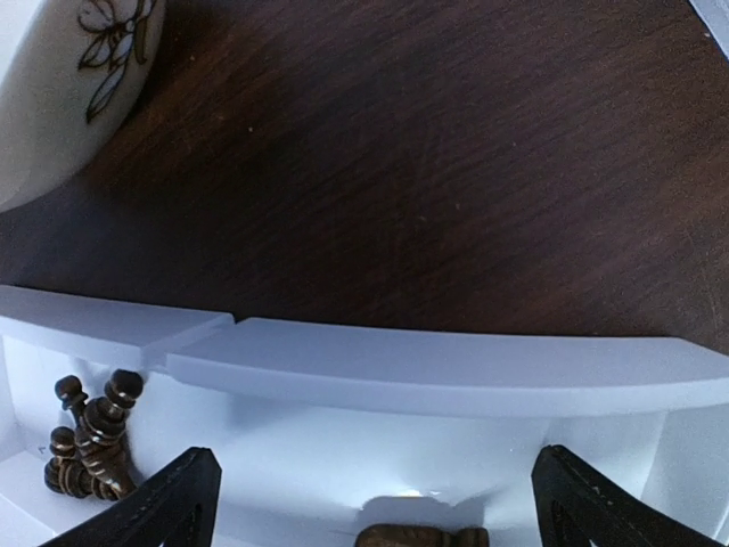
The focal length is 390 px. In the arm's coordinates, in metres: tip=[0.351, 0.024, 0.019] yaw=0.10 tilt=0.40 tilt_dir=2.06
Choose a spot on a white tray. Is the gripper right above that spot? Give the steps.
White tray: pixel (340, 430)
Spot straight below the gripper: (380, 463)
Error right in the image ~ -0.011 m
Error up in the image ~ 0.011 m
Image right, in the arm's axes = (cos(yaw), sin(yaw)) = (cos(0.10), sin(0.10)) = (0.995, 0.100)
Image up, in the arm's axes = (-sin(yaw), cos(yaw)) = (-0.100, 0.995)
Move = error right * image right + error up * image up = -0.011 * (0.995, 0.100) + 0.011 * (-0.100, 0.995) = (-0.012, 0.010) m
New position = tip + move = (0.351, 0.024) + (-0.012, 0.010) = (0.339, 0.034) m
Distance to move = sqrt((-0.012)**2 + 0.010**2) = 0.016 m
Lined up (within 0.02 m)? 0.016 < 0.02, so yes
